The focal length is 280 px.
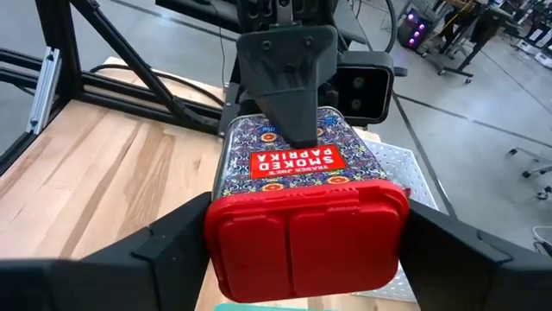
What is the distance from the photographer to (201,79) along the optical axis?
7.482 ft

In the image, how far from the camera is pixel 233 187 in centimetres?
9.4

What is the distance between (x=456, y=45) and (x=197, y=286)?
5.78 m

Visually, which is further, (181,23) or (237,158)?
(181,23)

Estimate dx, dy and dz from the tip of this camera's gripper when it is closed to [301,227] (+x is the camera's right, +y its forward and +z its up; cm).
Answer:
(-0.3, -2.4, -0.3)

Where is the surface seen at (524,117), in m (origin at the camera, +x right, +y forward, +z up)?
(3.727, 4.188, 0.592)

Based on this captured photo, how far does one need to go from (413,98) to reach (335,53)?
3.70 m

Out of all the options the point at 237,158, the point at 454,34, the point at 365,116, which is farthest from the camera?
the point at 454,34

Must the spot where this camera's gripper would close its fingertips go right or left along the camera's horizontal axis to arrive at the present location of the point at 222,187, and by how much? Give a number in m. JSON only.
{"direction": "left", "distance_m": 0.029}

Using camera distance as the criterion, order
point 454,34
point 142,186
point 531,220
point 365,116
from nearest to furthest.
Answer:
point 365,116 → point 142,186 → point 531,220 → point 454,34

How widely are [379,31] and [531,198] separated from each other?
10.292 feet

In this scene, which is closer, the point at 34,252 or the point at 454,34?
the point at 34,252

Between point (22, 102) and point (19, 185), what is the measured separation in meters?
0.20

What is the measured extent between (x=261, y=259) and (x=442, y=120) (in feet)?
12.51

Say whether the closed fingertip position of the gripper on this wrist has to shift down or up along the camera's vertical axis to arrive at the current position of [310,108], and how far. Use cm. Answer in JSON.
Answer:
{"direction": "up", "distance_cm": 4.1}

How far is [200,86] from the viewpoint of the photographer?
0.73m

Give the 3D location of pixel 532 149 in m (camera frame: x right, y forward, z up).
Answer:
(3.269, 3.563, 0.107)

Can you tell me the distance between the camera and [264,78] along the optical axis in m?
0.15

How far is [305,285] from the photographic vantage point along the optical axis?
96mm

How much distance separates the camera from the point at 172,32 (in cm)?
262.1

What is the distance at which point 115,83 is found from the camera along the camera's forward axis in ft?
1.99

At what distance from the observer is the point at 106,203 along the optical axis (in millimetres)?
449

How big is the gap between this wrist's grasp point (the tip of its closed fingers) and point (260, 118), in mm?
60

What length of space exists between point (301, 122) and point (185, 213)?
0.07 m

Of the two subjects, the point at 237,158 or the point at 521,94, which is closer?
the point at 237,158

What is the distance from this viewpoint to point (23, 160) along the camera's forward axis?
0.45 meters

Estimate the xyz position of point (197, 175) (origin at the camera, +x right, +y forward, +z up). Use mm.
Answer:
(-154, 544, -36)
